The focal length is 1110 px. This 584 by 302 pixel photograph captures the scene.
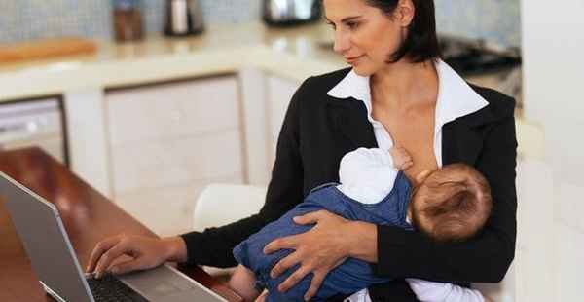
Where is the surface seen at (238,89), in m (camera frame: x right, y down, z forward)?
(-0.20, -0.23, 4.12)

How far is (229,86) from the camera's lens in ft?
13.4

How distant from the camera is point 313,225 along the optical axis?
6.59 ft

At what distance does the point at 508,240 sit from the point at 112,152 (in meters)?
2.23

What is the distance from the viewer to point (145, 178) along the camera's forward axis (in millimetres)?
4078

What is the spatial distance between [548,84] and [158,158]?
185 centimetres

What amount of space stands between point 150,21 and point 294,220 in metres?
2.66

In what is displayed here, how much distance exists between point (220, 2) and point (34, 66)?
1.04 metres

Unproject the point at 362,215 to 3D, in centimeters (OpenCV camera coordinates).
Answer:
(13, 12, 202)

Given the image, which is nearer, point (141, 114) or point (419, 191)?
point (419, 191)

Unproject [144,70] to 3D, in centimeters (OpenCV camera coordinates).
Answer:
(-52, -28, 391)

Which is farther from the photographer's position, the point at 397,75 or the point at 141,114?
the point at 141,114

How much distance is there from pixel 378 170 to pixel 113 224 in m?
0.64

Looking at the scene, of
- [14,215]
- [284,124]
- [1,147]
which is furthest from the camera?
[1,147]

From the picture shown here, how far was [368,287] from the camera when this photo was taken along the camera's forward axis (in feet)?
6.72

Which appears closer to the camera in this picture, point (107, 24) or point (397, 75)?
point (397, 75)

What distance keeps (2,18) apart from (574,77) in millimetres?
2534

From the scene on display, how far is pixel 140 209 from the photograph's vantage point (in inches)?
161

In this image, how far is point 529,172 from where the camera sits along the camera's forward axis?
8.57ft

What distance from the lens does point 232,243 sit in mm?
2258

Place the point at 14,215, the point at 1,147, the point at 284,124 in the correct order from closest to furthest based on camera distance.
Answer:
1. the point at 14,215
2. the point at 284,124
3. the point at 1,147

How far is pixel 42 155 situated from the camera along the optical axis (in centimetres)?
289

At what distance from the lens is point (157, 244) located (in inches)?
83.3
